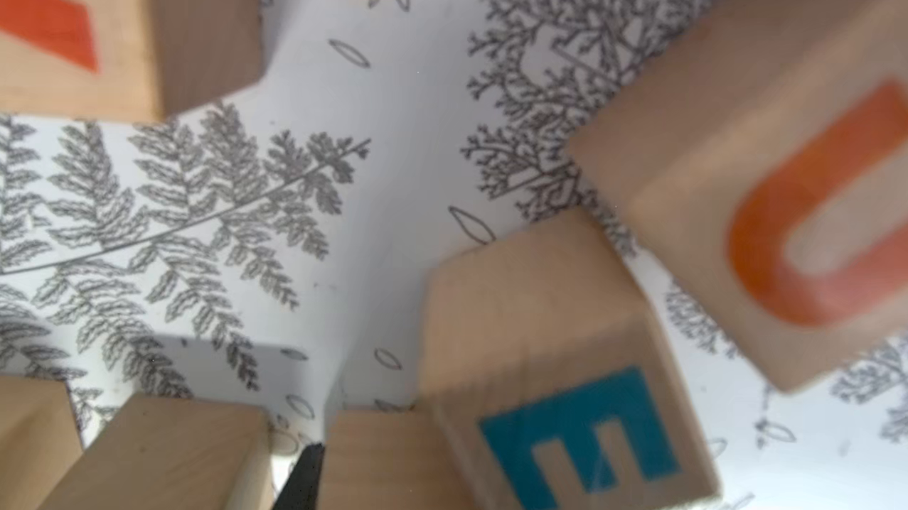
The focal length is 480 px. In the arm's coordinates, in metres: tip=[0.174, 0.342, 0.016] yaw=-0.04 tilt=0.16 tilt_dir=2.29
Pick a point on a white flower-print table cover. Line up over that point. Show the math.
White flower-print table cover: pixel (210, 254)
Going straight down, the gripper lands at: (405, 449)
Error right in the image ≈ -0.037 m
Error up in the image ≈ 0.040 m
Image right, in the arm's axes = (cos(yaw), sin(yaw)) = (cos(-0.04), sin(-0.04)) = (0.999, -0.040)
Image up, in the arm's axes = (-sin(yaw), cos(yaw)) = (0.040, 0.999)
Move = error right × image right + error up × image up = -0.037 × (0.999, -0.040) + 0.040 × (0.040, 0.999) = (-0.035, 0.041) m
Target = tip + move = (0.174, 0.342) + (-0.035, 0.041) = (0.139, 0.383) m
Length of the move = √((-0.035)² + 0.041²) = 0.054 m
Already lined up (within 0.02 m)? 0.054 ≥ 0.02, so no
